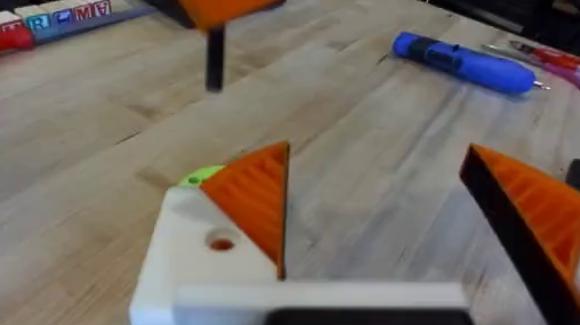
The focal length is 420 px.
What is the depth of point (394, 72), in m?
0.620
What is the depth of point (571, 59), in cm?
72.7
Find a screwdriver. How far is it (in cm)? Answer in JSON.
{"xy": [464, 62], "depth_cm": 61.2}
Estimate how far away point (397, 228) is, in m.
0.377
